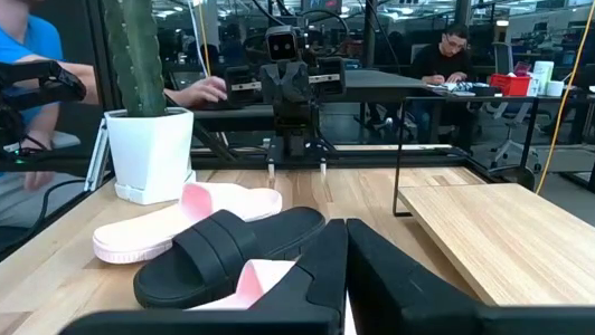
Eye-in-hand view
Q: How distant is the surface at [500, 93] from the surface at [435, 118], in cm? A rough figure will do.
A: About 66 cm.
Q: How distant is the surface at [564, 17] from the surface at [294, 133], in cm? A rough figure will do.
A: About 428 cm.
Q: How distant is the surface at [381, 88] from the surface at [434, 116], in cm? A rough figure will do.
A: About 211 cm.
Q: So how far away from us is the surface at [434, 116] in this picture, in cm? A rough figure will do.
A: About 297 cm.
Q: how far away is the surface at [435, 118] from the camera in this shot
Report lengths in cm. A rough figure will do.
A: About 298 cm.
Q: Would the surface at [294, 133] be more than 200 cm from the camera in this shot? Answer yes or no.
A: No.
